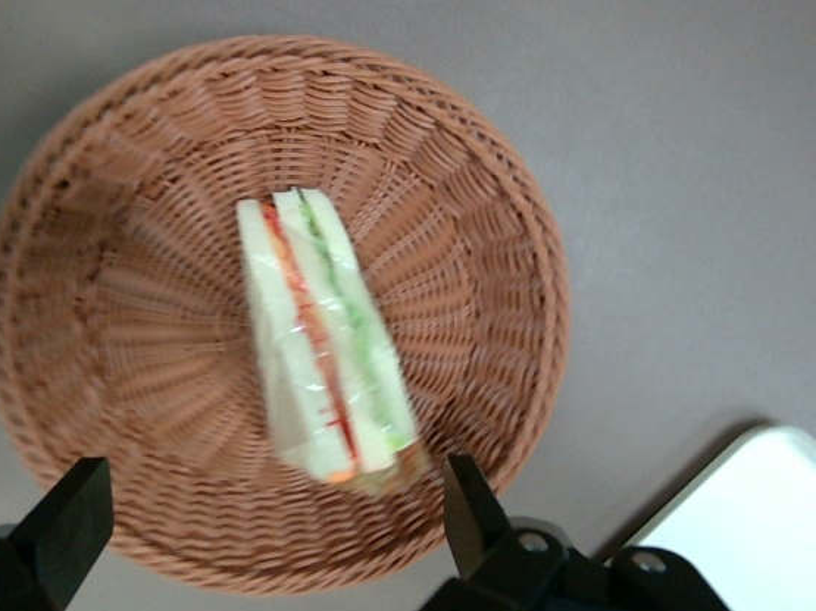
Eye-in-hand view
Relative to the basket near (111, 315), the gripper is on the right.
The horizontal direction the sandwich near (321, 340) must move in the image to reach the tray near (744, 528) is right.
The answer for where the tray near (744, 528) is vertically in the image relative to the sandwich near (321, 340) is down.
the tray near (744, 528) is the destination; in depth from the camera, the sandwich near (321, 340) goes farther
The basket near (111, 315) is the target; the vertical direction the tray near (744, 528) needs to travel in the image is up.
